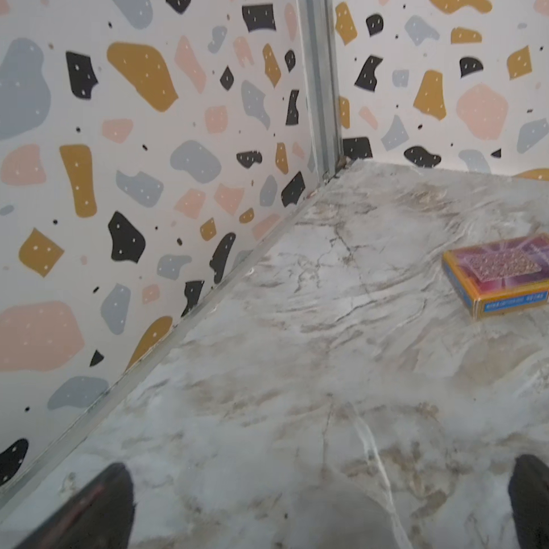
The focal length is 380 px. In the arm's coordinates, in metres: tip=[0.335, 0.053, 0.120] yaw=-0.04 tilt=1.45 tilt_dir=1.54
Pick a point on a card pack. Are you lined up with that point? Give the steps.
Card pack: at (516, 273)
Where the gripper would land if lowered straight down: below the picture
Offset right in the picture ≈ 0.142 m
Offset up in the picture ≈ 0.182 m
Picture right, in the arm's axes = (cos(yaw), sin(yaw)) = (cos(-0.04), sin(-0.04)) = (0.999, -0.040)
Picture up, in the arm's axes = (-sin(yaw), cos(yaw)) = (0.040, 0.999)
Move = offset right · picture right + offset up · picture up = 0.142 · (0.999, -0.040) + 0.182 · (0.040, 0.999) = (0.149, 0.176) m
New position = tip + move = (0.335, 0.053) + (0.149, 0.176) = (0.484, 0.229) m
Distance to move = √(0.149² + 0.176²) = 0.231 m
Lined up (within 0.02 m)? 0.231 ≥ 0.02, so no
